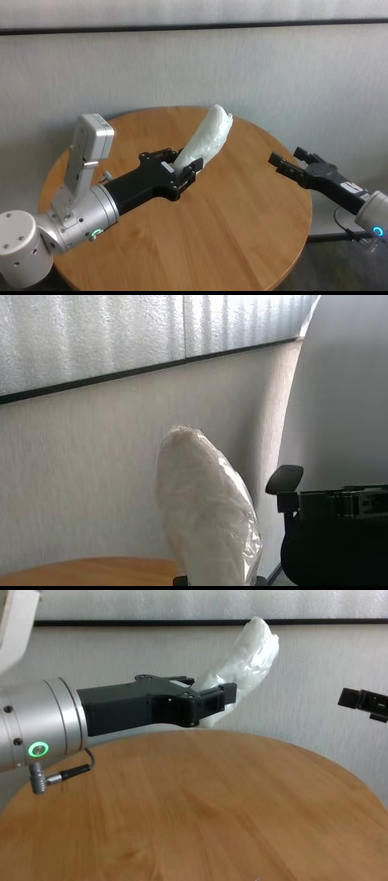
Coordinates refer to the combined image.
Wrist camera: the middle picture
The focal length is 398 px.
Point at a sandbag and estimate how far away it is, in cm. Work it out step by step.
Location: (209, 534)
Opposite edges: (172, 551), (259, 533)
Apparent size = sqrt((259 - 172)^2 + (551 - 533)^2) = 89 px
Physical size: about 3.8 cm
Depth = focal length * physical size / apparent size = 398 * 3.8 / 89 = 17.0 cm
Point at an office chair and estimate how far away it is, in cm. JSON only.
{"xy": [383, 570], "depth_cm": 102.2}
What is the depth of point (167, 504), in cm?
17.6
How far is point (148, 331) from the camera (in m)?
0.736
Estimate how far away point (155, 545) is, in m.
0.936
